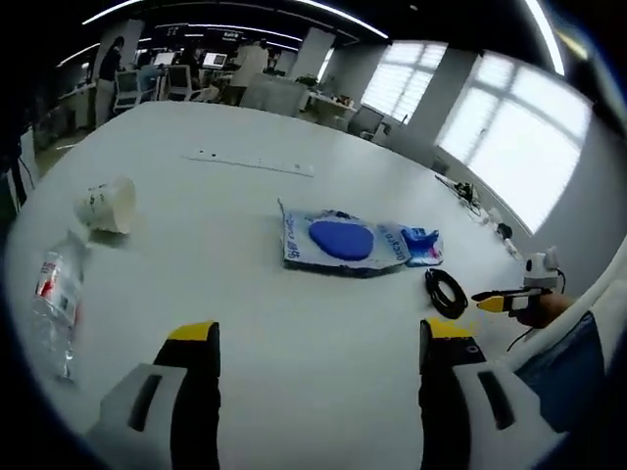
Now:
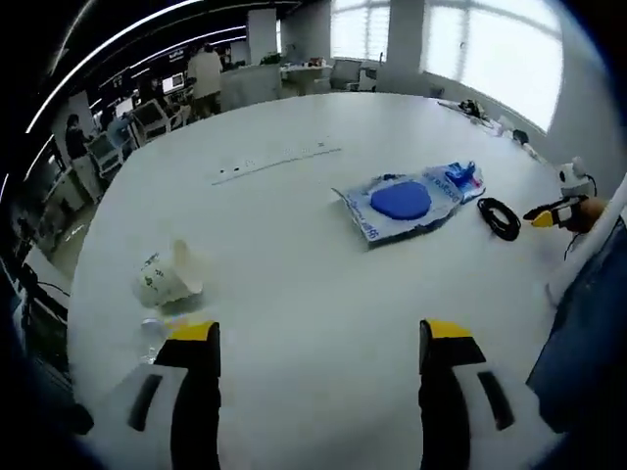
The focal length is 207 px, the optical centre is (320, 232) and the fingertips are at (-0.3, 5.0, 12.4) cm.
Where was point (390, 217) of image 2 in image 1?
[321, 248]
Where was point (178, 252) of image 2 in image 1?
[124, 191]
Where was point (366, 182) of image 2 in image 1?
[316, 211]
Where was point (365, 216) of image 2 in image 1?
[296, 237]
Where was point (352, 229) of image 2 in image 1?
[277, 244]
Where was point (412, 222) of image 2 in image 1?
[342, 261]
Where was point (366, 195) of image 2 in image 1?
[309, 221]
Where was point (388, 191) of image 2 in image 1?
[331, 224]
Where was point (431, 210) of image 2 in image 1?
[369, 258]
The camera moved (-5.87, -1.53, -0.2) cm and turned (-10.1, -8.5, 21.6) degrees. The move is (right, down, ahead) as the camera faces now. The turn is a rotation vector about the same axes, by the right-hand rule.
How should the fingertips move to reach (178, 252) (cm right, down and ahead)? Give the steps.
Same point in image 1: (124, 191)
Lens distortion: too large to triangulate
Depth ≈ 19.2 cm
Right of the camera ≈ -16.0 cm
Down from the camera ≈ 2.2 cm
Offset = (right, down, depth) − fingertips = (-16.0, 2.2, 19.2) − (-0.3, 5.0, 12.4) = (-15.7, -2.8, 6.8) cm
Between the fingers? no
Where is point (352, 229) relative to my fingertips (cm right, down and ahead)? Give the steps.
Same point in image 1: (277, 244)
Lens distortion: small
Without the rotation = (277, 244) rotated by (10.1, 8.5, -21.6) degrees = (308, 217)
Parallax in x = 308 − 352 = -44 px
Pixels from centre = 308 − 320 = -12 px
Depth = (focal length × move right − pixels from centre × move ahead) ÷ parallax = (207 × (-5.87) − (-12) × (-0.2)) ÷ (-44) = (-1215.09 − 2.4) ÷ (-44) = -1217.49 ÷ (-44) = 27.7 cm
Right of the camera = (x − centre x) × depth ÷ focal length = (352 − 320) × 27.7 ÷ 207 = 4.3 cm
Down from the camera = (y − centre y) × depth ÷ focal length = (229 − 232) × 27.7 ÷ 207 = -0.4 cm
Offset = (right, down, depth) − fingertips = (4.3, -0.4, 27.7) − (-0.3, 5.0, 12.4) = (4.6, -5.4, 15.3) cm
Between the fingers? no
